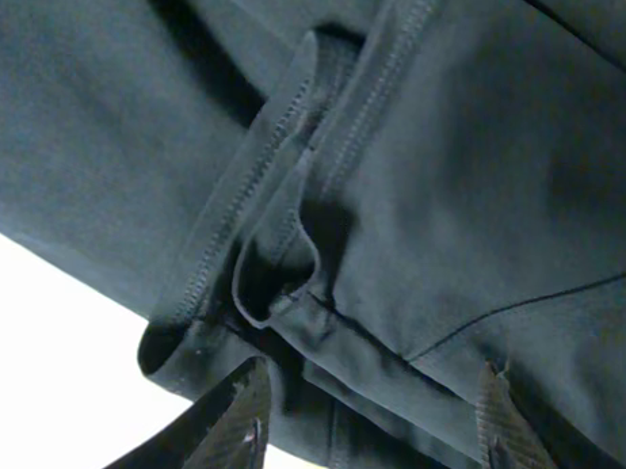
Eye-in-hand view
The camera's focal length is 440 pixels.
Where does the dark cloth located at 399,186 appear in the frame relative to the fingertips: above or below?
Above.

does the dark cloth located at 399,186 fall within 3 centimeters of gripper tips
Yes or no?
No.

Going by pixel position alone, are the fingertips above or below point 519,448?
Above.

